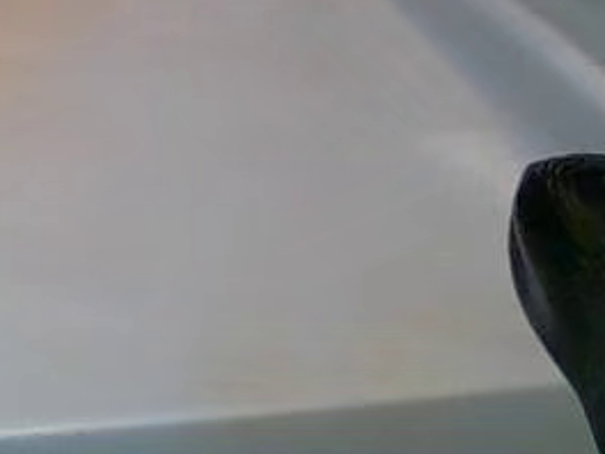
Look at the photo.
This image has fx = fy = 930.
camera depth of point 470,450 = 9.2 inches
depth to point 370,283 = 9.9 inches
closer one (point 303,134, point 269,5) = point 303,134
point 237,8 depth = 16.1 inches
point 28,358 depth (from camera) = 8.7 inches
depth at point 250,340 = 9.1 inches
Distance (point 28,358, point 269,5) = 9.3 inches
